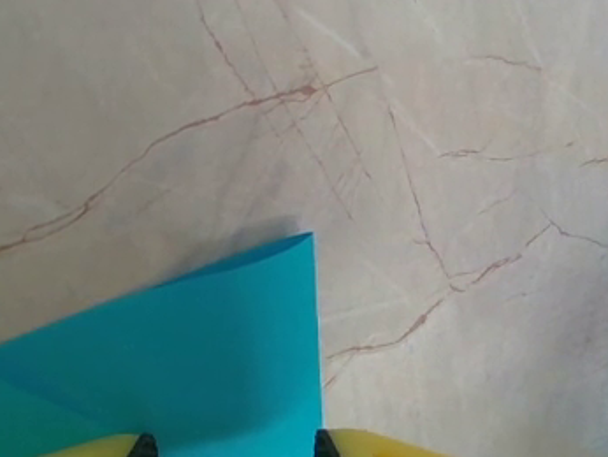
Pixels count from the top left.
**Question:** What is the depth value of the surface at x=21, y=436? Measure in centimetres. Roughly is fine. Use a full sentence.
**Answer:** Relative to the camera, the surface at x=21, y=436 sits at a depth of 8 centimeters.

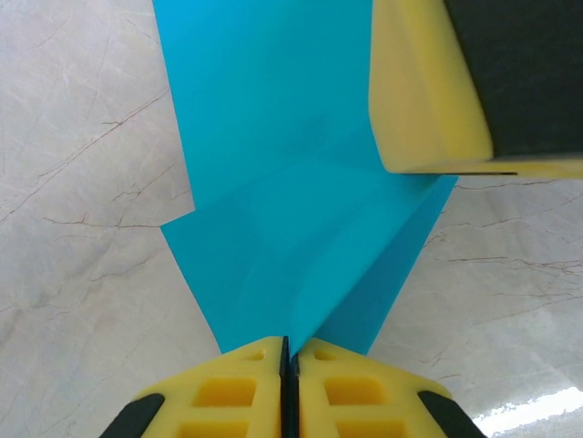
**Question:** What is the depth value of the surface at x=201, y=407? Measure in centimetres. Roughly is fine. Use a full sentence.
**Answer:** Relative to the camera, the surface at x=201, y=407 sits at a depth of 6 centimeters.

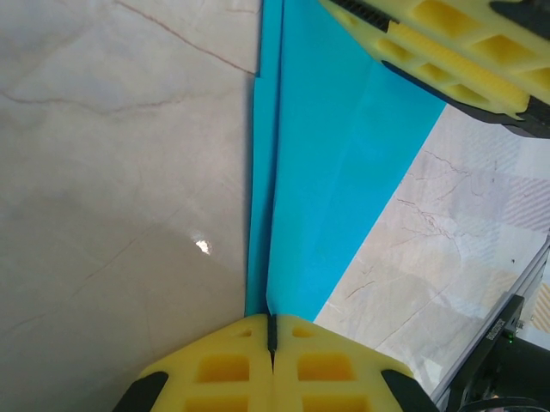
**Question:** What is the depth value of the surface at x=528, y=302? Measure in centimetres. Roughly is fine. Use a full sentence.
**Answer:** Relative to the camera, the surface at x=528, y=302 sits at a depth of 49 centimeters.

